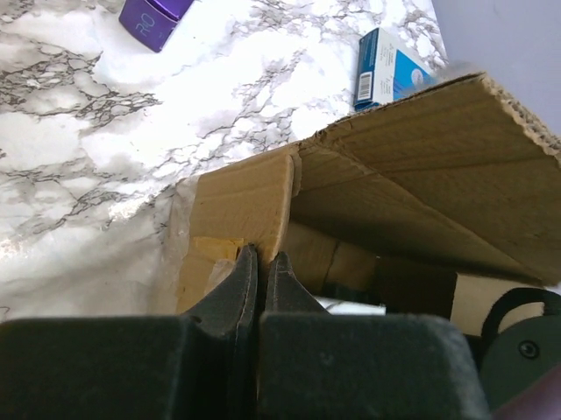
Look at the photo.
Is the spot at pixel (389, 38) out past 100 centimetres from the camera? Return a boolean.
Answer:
false
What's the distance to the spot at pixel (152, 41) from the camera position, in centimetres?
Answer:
29.0 centimetres
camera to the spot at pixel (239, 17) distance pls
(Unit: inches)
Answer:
14.2 inches
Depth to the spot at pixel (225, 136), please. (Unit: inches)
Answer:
13.1 inches
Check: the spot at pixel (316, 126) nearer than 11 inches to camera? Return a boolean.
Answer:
false
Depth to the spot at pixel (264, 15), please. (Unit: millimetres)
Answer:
381 millimetres
